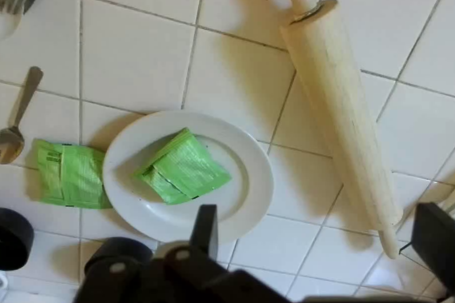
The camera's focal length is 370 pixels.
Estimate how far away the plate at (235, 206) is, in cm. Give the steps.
Actual span ≈ 20.7 cm
Opposite edges: (102, 174), (272, 178)
Span in the image = √((272 - 102)² + (178 - 174)²) = 170 px
Depth = focal length × actual span / span in the image = 370 × 20.7 / 170 = 45.1 cm
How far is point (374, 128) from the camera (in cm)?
38.5
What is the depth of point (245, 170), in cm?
45.7
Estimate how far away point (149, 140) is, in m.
0.430
